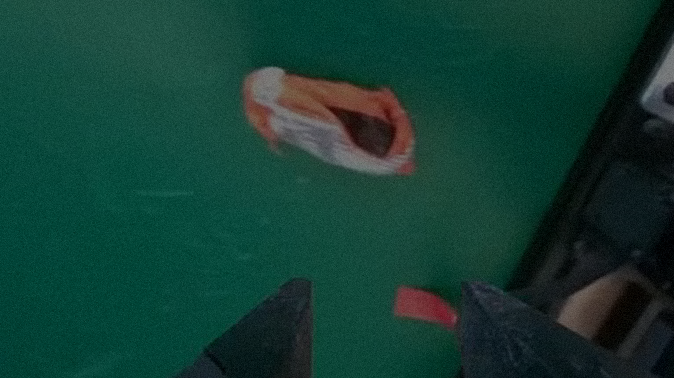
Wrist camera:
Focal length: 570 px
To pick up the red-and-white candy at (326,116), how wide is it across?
Approx. 3.0 cm.
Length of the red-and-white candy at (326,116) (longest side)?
Approx. 6.6 cm.
